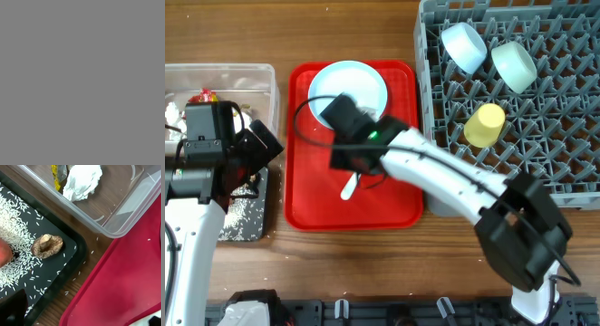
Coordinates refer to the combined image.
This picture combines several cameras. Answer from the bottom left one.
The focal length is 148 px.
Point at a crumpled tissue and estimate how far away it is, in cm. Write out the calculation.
Position in the image: (83, 178)
Opposite edges: (69, 175), (96, 187)
Size in the image = √((96 − 69)² + (187 − 175)²) = 30 px
Actual size ≈ 4.6 cm
Distance = focal length × actual size / size in the image = 148 × 4.6 / 30 = 22.7 cm
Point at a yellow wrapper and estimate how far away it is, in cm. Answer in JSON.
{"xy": [57, 171], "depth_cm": 20.2}
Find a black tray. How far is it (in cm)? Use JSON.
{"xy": [66, 246], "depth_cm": 24.8}
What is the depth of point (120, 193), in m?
0.27
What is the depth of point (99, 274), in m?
0.26
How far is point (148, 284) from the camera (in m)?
0.29
